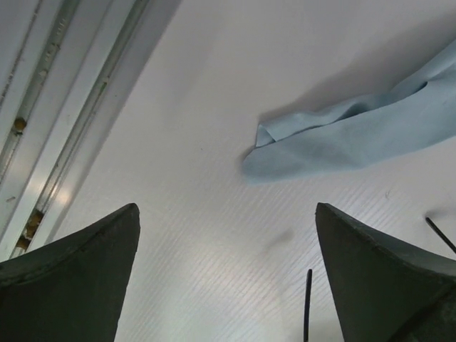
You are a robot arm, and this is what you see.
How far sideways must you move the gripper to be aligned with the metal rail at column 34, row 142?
Left by 13.3 cm
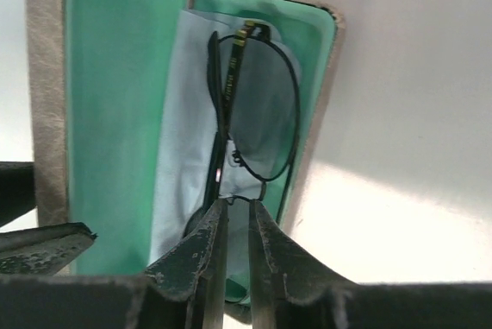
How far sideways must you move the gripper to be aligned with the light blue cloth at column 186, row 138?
Left by 2.5 cm
